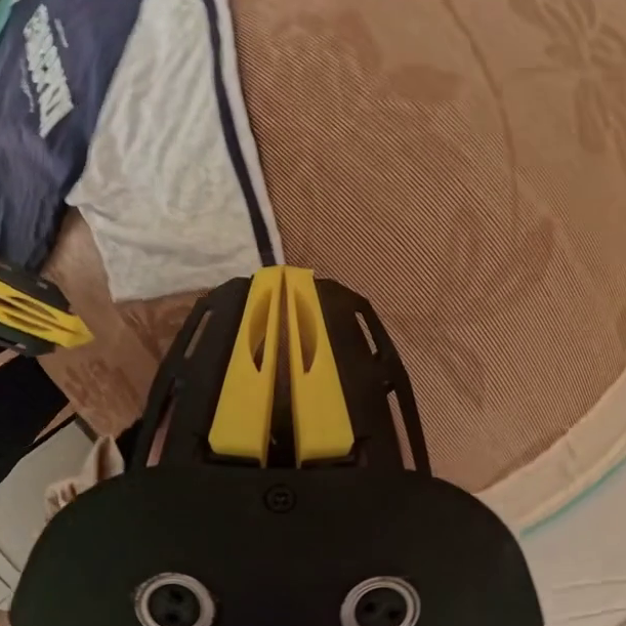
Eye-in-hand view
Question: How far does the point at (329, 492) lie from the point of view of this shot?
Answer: approx. 5.1 centimetres

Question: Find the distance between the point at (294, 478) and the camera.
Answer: approx. 5.3 centimetres

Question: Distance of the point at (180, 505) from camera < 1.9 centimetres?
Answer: no

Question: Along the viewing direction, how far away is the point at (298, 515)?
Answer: approx. 4.8 centimetres

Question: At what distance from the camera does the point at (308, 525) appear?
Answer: approx. 4.6 centimetres

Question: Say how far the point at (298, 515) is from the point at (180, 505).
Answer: approx. 2.2 centimetres

